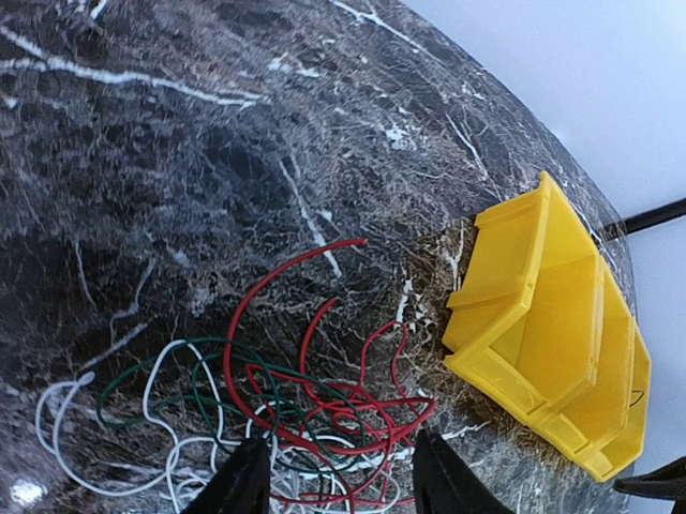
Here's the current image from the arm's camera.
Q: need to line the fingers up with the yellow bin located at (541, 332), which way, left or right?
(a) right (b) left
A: (a) right
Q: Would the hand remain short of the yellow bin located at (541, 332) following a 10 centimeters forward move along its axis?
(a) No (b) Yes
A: (b) Yes
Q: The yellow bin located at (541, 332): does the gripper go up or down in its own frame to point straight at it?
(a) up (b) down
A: (b) down
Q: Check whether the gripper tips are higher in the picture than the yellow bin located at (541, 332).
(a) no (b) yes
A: (a) no
